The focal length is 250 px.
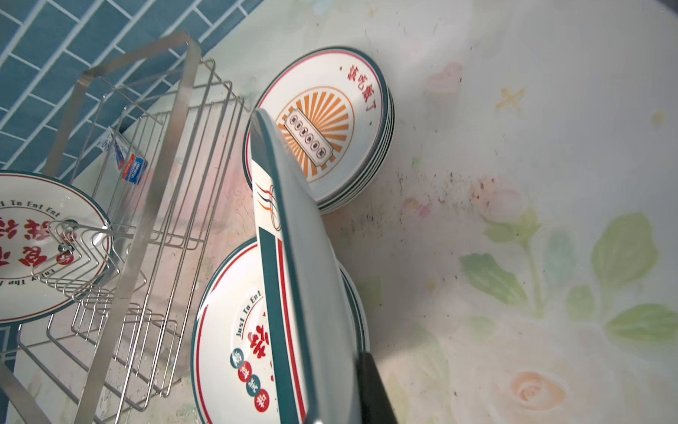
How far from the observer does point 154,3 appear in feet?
1.455

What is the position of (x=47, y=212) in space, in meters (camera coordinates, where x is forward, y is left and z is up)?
(0.396, 0.442, -0.002)

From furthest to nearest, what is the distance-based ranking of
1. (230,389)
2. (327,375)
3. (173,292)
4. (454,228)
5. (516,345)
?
(173,292) → (230,389) → (454,228) → (516,345) → (327,375)

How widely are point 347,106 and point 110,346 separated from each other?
308 millimetres

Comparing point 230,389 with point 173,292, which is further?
point 173,292

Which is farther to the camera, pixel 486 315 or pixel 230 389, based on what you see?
pixel 230 389

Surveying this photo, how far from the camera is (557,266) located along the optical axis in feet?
0.602

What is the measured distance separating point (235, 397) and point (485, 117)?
359mm

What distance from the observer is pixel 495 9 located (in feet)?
0.850

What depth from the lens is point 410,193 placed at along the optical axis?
0.248 m

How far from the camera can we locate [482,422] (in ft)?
0.585

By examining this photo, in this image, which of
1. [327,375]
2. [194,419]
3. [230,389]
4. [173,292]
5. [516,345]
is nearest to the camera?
[327,375]

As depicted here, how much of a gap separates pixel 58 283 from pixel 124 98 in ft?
1.183

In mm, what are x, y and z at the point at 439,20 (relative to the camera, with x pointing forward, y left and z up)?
(285, -112, 199)

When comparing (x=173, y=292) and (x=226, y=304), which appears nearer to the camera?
(x=226, y=304)

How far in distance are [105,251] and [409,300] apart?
1.643 feet

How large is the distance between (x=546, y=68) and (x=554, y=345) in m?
0.217

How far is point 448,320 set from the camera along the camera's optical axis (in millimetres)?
205

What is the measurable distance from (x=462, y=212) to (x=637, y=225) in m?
0.113

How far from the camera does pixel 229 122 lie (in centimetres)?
41.1

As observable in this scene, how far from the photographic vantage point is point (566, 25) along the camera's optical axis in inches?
8.87

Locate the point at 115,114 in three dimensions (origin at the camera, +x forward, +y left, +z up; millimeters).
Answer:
(575, 488, 199)

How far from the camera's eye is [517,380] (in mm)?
176
